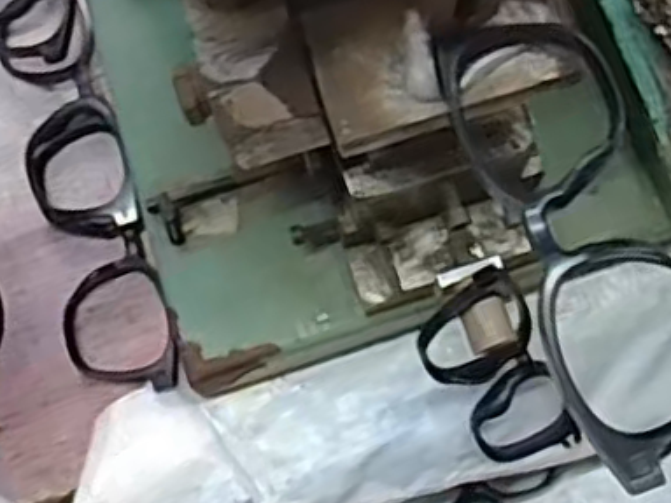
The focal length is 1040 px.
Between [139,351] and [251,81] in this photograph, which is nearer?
[251,81]

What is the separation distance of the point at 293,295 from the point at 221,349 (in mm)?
36

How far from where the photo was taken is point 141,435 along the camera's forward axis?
0.45 meters

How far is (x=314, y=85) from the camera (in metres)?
0.31

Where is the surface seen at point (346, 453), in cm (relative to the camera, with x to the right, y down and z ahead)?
(0.5, 8.7, 45.6)

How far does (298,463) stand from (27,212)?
0.557 feet

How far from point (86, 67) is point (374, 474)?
229 mm

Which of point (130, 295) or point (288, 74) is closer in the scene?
point (288, 74)

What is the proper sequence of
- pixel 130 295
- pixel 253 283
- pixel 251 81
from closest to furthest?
pixel 251 81, pixel 253 283, pixel 130 295

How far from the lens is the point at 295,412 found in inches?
18.04

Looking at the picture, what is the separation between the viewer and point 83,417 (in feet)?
1.54

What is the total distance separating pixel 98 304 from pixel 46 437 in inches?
2.40

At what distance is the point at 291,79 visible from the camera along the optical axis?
0.996 feet

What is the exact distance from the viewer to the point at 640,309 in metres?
0.47

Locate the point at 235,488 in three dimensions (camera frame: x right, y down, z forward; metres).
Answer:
(-0.041, 0.099, 0.448)

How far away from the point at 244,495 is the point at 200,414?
0.04 metres

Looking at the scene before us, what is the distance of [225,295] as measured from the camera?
432 millimetres

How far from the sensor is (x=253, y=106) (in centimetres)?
30.2

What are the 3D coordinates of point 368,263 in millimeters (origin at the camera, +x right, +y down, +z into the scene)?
(14, 5, 416)

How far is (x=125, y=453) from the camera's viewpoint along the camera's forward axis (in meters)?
0.44

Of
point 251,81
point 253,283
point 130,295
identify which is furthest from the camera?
point 130,295

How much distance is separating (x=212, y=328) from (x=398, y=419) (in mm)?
93

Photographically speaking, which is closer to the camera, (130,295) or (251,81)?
(251,81)
